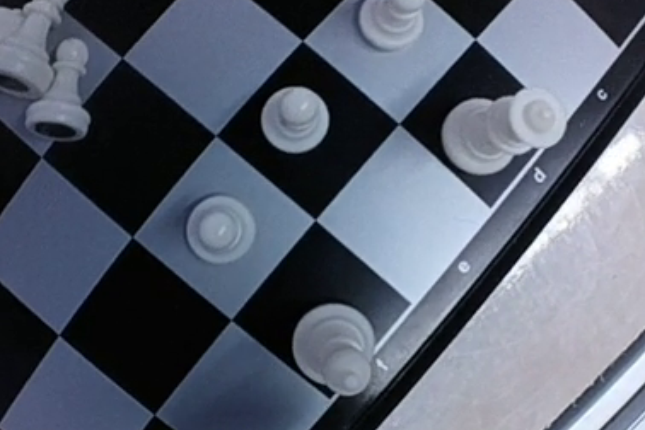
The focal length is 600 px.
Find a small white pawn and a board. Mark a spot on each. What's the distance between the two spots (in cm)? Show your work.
Small white pawn: at (294, 115), depth ≈ 13.3 cm
Board: at (12, 272), depth ≈ 13.6 cm
Offset in the image plane ≈ 8.0 cm
Depth offset = 13.6 - 13.3 = 0.3 cm
Straight-line distance = √(offset in the image plane² + depth offset²) = √(8.0² + 0.3²) = 8.0 cm
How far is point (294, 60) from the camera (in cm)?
13.9
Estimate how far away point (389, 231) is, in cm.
14.7
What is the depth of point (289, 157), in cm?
14.1
